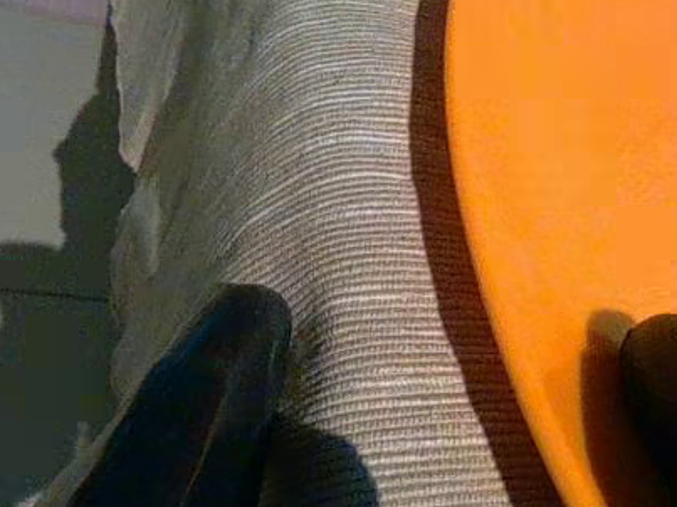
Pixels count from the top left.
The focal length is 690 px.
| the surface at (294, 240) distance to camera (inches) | 4 |
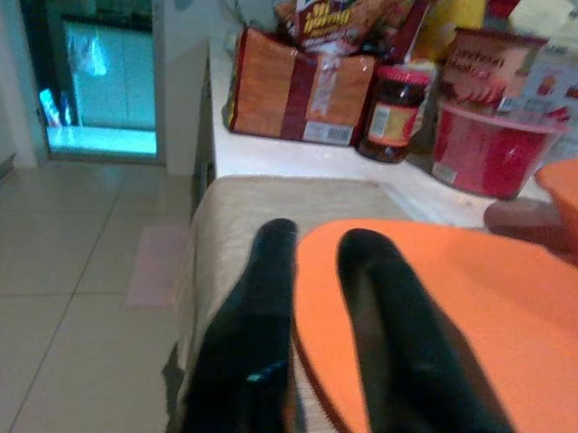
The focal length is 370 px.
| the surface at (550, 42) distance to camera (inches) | 17 |
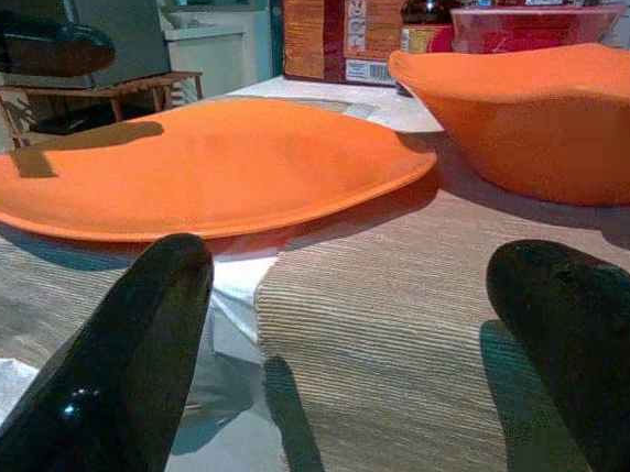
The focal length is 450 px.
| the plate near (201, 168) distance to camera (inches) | 10 |
